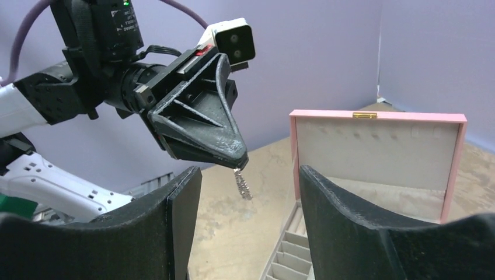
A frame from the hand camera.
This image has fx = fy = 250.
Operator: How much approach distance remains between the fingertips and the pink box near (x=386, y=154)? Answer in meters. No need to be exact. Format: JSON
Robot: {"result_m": 0.14}
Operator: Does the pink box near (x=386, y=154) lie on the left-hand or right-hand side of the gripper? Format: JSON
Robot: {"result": "right"}
